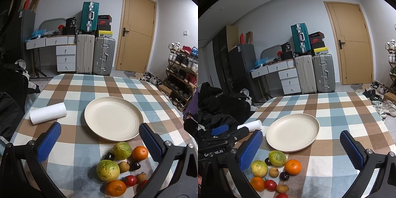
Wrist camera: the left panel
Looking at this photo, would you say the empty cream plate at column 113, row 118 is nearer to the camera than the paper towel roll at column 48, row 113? no
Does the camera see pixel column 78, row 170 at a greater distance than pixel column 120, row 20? no
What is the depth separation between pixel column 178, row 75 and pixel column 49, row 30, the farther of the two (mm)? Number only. 347
